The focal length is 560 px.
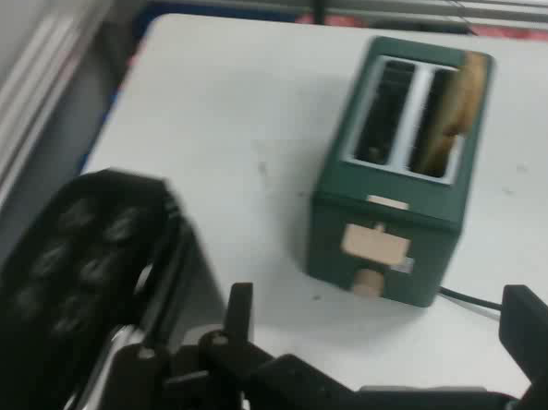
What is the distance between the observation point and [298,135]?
2.376 feet

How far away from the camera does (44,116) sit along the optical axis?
0.774 metres

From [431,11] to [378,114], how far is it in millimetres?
360

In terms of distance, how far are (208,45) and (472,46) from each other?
1.263 feet

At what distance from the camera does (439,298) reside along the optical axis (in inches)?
22.92

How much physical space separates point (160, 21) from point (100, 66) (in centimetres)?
20.7

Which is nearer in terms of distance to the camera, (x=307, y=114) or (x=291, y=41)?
(x=307, y=114)

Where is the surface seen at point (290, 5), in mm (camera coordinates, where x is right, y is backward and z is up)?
(27, -901, 323)

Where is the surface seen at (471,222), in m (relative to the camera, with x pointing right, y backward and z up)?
(0.224, -0.634, -0.019)

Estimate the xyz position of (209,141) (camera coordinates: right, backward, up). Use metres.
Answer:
(-0.084, -0.725, 0.082)

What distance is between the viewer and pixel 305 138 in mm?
720

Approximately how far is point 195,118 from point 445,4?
428mm

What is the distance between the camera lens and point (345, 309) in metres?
0.580

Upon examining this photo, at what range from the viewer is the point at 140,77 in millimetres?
803

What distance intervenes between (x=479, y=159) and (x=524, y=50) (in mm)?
223

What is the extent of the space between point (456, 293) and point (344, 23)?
51.1 cm

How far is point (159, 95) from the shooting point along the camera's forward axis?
779mm

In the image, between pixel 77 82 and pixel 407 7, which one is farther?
pixel 77 82

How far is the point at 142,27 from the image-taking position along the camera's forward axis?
3.488 feet

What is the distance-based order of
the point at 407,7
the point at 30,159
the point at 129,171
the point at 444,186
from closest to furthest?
the point at 444,186 < the point at 129,171 < the point at 30,159 < the point at 407,7

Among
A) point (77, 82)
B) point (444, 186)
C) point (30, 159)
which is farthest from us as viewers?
point (77, 82)

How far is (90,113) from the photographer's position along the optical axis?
1008 millimetres

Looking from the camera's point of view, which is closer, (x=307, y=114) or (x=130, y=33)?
(x=307, y=114)
